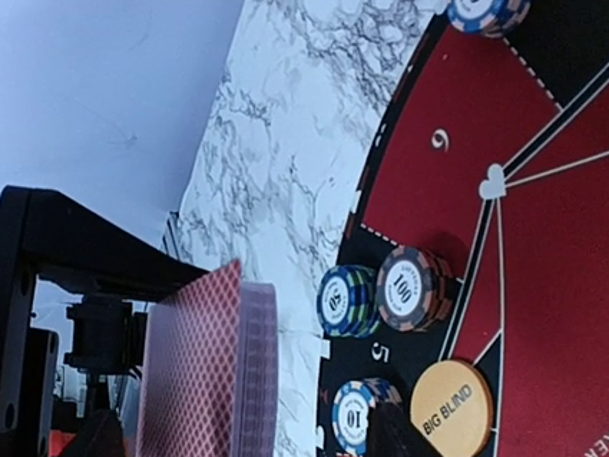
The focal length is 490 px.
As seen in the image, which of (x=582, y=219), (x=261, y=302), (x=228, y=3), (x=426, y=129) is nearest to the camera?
(x=261, y=302)

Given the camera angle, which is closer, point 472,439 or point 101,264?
point 101,264

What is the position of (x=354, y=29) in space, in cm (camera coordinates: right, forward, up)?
(3.7, 32.6, 13.8)

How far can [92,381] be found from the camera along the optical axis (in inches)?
49.91

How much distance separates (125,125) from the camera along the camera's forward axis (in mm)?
613

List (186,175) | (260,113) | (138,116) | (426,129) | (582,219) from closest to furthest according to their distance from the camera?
1. (582,219)
2. (426,129)
3. (260,113)
4. (138,116)
5. (186,175)

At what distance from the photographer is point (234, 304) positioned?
0.113m

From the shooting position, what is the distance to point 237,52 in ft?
1.753

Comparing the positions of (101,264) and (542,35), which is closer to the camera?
(101,264)

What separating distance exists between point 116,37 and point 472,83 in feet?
1.550

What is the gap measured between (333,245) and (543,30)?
0.186 m

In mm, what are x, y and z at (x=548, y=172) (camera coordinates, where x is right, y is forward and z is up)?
(99, 184, 20)

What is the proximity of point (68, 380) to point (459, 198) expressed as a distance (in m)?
1.352

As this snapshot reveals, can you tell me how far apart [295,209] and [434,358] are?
0.177m

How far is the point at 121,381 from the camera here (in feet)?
2.972

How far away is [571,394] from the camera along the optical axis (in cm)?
16.1

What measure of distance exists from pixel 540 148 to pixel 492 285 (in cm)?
6.1

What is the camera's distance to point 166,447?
0.418 feet

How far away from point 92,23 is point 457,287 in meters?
0.518

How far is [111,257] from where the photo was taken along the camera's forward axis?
0.133 meters

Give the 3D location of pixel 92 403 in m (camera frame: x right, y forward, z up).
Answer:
(-0.581, 1.249, -0.506)

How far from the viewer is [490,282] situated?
20.4 centimetres

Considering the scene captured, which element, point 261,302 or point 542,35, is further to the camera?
point 542,35
